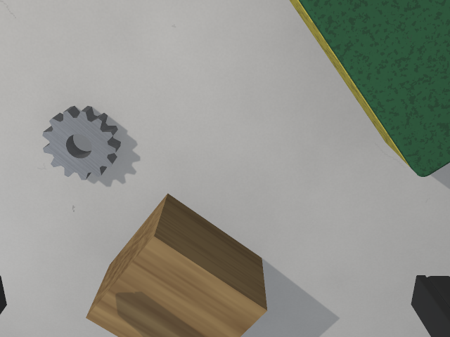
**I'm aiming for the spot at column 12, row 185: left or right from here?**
left

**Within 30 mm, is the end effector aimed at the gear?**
No

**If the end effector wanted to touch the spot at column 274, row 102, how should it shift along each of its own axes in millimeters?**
right by 22, up by 36, forward by 58

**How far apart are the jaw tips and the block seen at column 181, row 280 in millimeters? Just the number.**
34

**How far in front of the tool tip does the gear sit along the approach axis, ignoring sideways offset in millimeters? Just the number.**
54

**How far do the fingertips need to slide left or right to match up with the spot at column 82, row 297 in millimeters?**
left by 56

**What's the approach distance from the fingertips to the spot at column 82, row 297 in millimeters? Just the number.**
61

